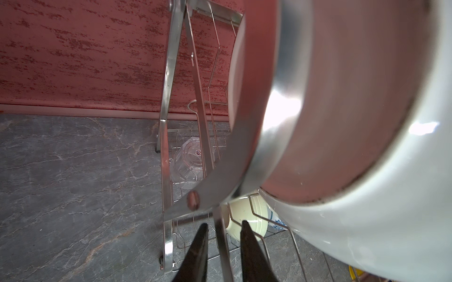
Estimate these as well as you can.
What's the sideways correction so the jaws line up with the dish rack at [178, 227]? [cm]
Left by 10.2 cm.

Compute the distance along the gripper's forward axis from the finger tips to the dish rack. [cm]
18.1 cm.

